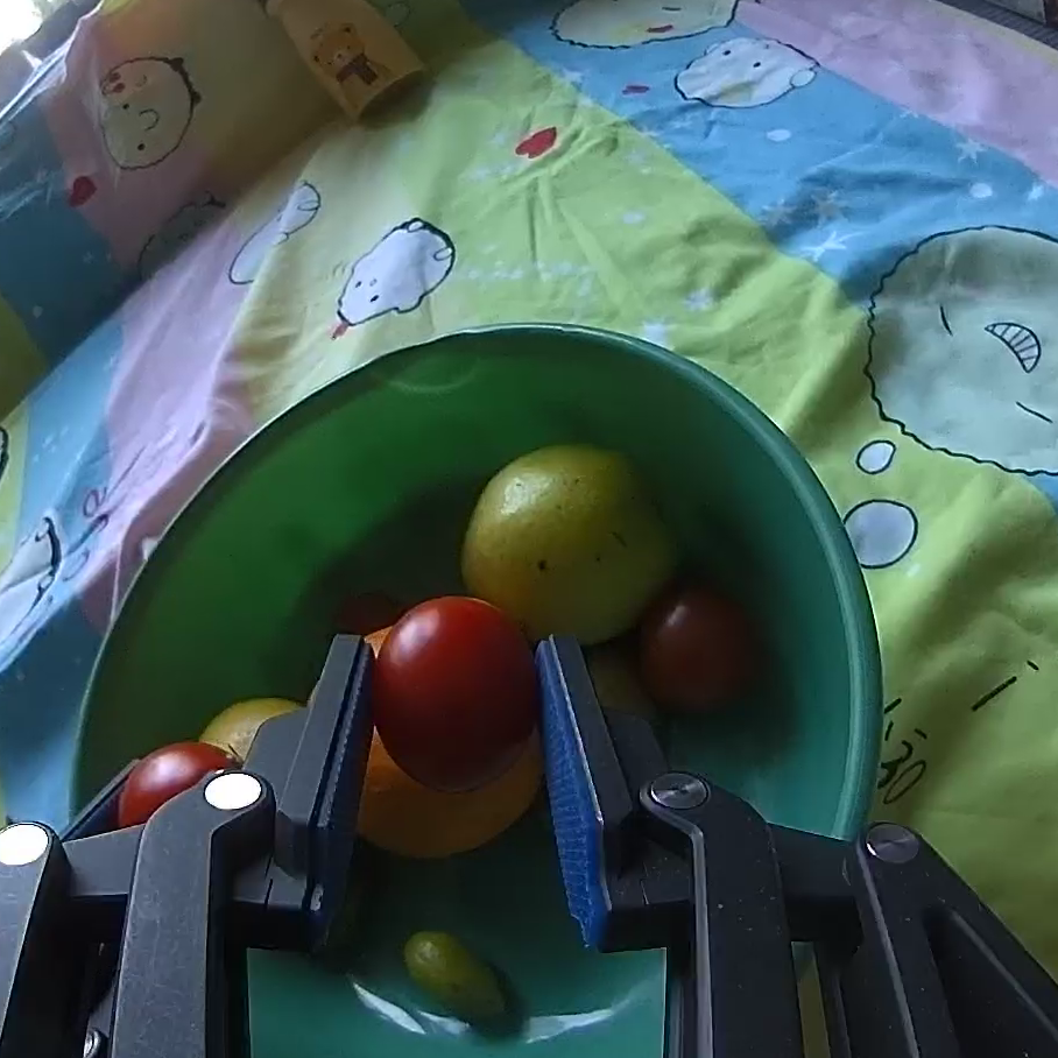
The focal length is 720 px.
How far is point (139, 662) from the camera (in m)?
0.200
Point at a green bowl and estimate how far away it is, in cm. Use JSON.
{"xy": [351, 496], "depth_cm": 23.3}
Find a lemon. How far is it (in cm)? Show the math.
Pixel: (571, 549)
Endpoints: (490, 481), (648, 601)
Apparent size = √((648 − 490)² + (601 − 481)²) = 198 px
Physical size ≈ 5.1 cm
Distance from the camera = focal length × physical size ÷ apparent size = 720 × 5.1 ÷ 198 = 18.5 cm
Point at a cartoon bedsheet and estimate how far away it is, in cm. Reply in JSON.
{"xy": [713, 170], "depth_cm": 29.2}
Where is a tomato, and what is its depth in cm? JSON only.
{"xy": [455, 670], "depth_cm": 11.0}
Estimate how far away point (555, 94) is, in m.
0.389
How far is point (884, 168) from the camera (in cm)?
25.0
